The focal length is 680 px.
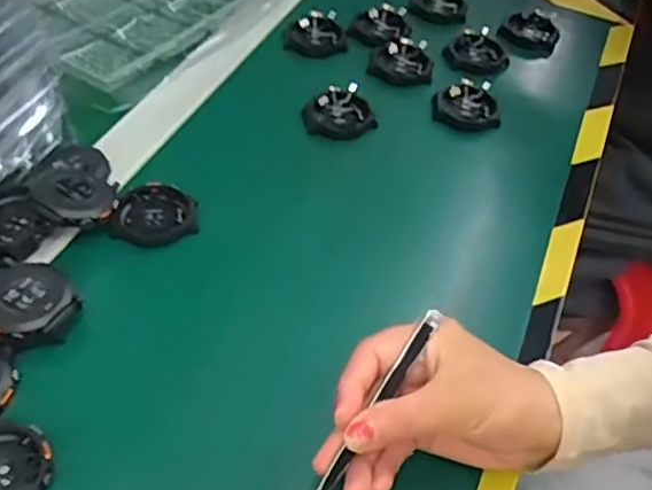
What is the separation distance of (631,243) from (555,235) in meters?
0.462

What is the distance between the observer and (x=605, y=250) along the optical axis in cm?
91.2

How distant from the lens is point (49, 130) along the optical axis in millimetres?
483

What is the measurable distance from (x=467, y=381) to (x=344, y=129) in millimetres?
277

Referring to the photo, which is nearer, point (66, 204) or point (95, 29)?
point (66, 204)

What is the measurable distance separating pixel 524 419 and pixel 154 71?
41.6 centimetres

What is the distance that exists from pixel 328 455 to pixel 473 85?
1.264 ft

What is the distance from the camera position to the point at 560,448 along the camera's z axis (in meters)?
0.321

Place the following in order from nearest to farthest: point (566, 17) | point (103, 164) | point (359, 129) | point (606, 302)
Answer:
point (103, 164)
point (359, 129)
point (566, 17)
point (606, 302)

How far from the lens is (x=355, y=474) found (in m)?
0.299

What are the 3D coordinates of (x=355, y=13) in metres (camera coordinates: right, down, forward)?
(0.028, -0.218, 0.645)

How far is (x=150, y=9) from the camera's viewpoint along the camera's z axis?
2.071 feet

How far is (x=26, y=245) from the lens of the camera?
415 millimetres

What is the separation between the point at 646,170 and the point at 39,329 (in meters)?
0.694

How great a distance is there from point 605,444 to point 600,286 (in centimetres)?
73.0

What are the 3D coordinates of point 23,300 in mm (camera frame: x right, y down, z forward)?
(-166, 31, 381)

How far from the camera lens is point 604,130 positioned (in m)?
0.548

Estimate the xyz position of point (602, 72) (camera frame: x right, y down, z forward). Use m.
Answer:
(0.271, -0.168, 0.657)

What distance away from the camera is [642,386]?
333 millimetres

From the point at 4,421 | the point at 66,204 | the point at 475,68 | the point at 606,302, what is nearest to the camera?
the point at 4,421

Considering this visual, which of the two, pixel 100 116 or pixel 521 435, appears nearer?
pixel 521 435

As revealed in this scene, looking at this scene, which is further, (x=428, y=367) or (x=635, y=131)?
(x=635, y=131)

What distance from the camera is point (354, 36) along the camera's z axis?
0.627 m
